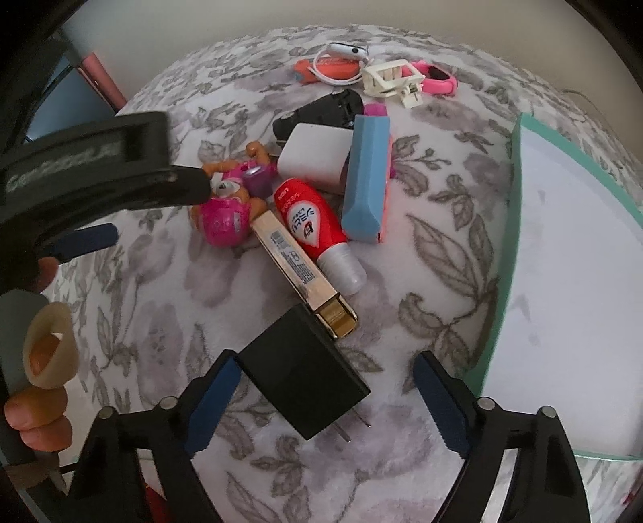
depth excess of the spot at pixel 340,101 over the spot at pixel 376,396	3 cm
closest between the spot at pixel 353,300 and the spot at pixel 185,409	the spot at pixel 185,409
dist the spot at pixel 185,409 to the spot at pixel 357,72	30 cm
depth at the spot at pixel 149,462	11 cm
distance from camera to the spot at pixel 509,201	13 cm
